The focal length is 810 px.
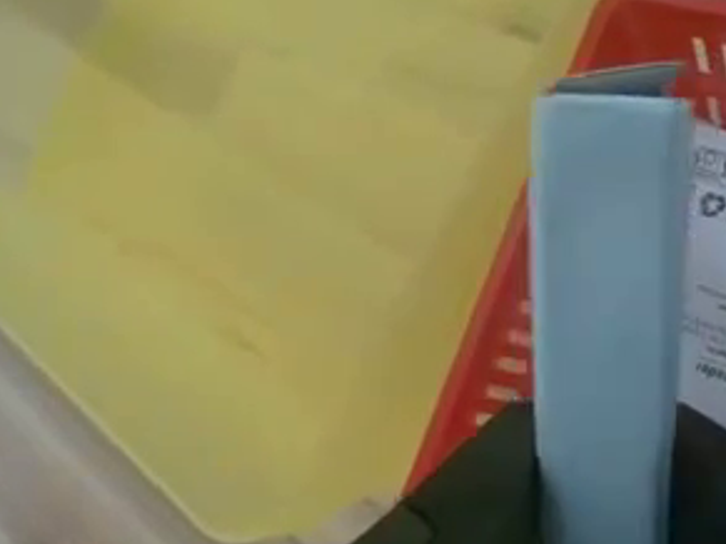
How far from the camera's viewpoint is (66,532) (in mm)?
328

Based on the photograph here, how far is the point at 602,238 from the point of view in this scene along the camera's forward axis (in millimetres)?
77

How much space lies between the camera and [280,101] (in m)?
0.306

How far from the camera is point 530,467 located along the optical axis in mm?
83

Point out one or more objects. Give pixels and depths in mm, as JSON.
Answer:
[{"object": "card", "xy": [609, 373], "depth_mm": 80}]

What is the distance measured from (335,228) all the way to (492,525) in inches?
8.51

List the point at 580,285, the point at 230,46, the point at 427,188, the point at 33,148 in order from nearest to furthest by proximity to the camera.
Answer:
1. the point at 580,285
2. the point at 427,188
3. the point at 230,46
4. the point at 33,148

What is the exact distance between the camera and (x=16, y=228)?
0.378 metres

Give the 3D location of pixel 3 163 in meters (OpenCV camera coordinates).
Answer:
(-0.154, -0.047, 0.391)

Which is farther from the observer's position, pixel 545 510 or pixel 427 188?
pixel 427 188

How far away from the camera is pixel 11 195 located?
38.4 cm

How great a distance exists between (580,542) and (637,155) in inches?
1.66

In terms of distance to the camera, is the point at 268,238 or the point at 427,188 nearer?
the point at 427,188

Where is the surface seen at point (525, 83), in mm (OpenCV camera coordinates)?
(51, -59, 249)

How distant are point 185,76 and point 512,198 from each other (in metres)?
0.155

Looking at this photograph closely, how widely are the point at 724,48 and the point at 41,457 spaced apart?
0.294 meters

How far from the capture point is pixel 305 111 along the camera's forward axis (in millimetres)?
298

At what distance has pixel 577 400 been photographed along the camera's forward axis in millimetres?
82
